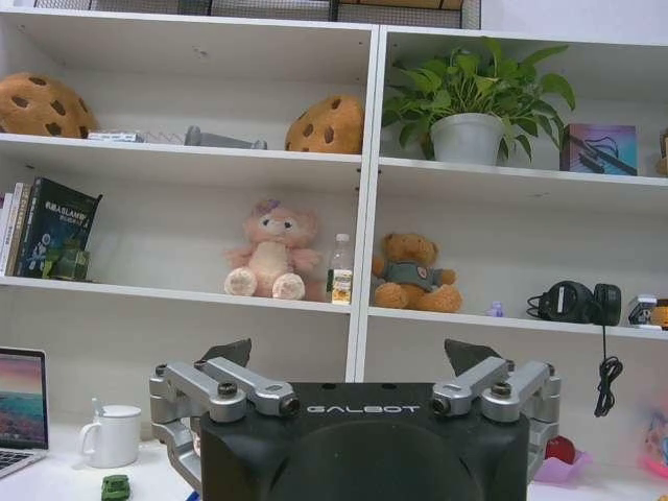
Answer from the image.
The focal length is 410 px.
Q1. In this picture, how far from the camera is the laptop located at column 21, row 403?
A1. 76.7 cm

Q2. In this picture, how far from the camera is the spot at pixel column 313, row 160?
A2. 94.4 cm

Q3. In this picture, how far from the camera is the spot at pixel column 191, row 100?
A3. 123.1 cm

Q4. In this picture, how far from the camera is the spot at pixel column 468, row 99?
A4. 95.2 cm

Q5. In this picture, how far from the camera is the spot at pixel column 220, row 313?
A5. 113.2 cm

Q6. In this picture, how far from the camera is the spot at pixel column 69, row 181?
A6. 120.5 cm

